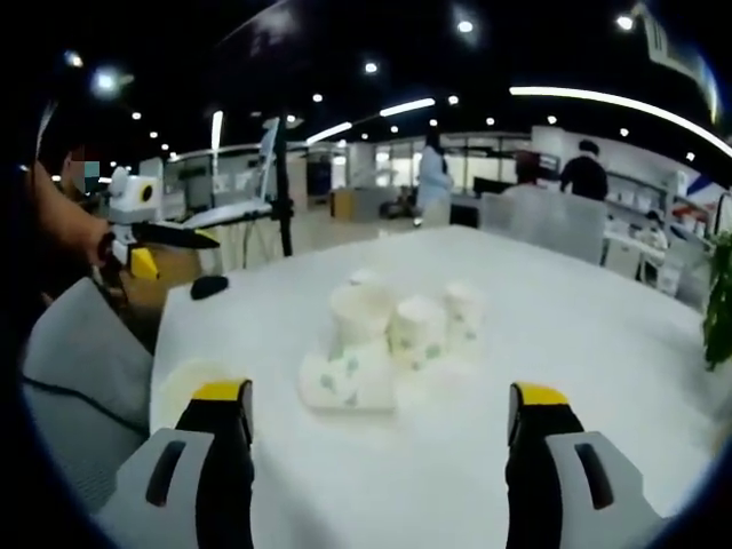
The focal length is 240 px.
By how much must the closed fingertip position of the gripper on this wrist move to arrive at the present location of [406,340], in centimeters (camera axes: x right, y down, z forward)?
(1.6, 0.6, 10.3)

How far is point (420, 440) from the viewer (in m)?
0.181

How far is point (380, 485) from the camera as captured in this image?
0.140 meters

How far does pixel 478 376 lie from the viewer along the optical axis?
255mm

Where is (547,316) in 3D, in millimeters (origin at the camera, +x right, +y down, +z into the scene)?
(313, 72, 369)

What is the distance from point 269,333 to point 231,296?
0.589 ft

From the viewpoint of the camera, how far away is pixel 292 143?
203.04 inches

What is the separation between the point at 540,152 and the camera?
6.882 ft

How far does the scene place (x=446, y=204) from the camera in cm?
248.3

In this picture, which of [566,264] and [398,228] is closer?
[566,264]

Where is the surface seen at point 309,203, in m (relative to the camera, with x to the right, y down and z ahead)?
(-1.761, -1.902, 5.788)

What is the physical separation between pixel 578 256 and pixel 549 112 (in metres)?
4.459

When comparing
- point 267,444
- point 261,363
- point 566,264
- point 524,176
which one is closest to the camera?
point 267,444

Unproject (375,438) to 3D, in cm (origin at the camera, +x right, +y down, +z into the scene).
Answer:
(-0.3, 14.6, 18.5)

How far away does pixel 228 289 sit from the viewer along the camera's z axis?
0.465m

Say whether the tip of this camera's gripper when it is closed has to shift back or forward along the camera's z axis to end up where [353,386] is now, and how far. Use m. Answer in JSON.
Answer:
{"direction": "forward", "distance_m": 0.064}

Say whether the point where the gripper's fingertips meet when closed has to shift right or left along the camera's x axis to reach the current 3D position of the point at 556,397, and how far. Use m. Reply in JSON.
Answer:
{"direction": "right", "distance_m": 0.059}

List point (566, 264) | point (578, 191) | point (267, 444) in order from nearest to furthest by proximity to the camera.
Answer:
point (267, 444) → point (566, 264) → point (578, 191)

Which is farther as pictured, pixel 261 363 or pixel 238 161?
pixel 238 161

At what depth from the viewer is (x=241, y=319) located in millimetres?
360

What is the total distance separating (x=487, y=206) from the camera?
6.324 feet

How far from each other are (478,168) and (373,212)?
2.787 m

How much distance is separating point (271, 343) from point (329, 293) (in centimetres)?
17.3

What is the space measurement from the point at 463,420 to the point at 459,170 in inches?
246.95

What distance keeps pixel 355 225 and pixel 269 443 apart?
16.748 feet

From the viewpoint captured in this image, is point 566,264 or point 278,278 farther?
point 566,264

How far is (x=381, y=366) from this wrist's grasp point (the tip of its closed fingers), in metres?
0.072
